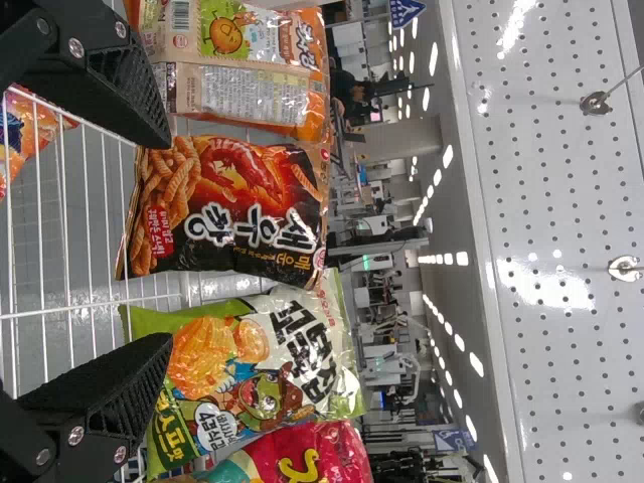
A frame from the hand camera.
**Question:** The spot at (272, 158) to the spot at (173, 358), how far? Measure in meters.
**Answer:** Around 0.220 meters

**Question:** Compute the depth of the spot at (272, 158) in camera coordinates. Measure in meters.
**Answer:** Around 0.413 meters

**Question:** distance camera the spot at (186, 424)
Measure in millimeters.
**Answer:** Around 365 millimeters

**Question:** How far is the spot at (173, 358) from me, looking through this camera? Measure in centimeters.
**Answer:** Around 37.1 centimeters

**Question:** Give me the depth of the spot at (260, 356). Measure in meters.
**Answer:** Around 0.396 meters

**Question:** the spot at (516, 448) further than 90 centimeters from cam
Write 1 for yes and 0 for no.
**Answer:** 0

